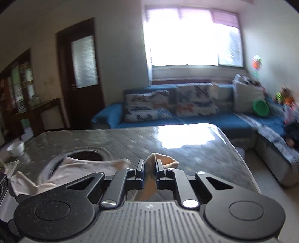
[request] How far does the garment @ (x=75, y=168) lie from the point of view of this shot in metres?
[reply] 0.45
[request] Estimate how far from the lens the spot at pixel (x=191, y=224) is. [metres]
[reply] 0.04
[request] Checking: how far is the blue sofa @ (x=206, y=119) from my camera right now in metres?
[reply] 1.63
[request] What's the distance to the spot at pixel (x=58, y=121) from the camera position in metres?
[reply] 2.35
[request] Is the gap between the camera and the spot at pixel (x=218, y=28) smaller than 1 m? Answer yes or no.
[reply] No.
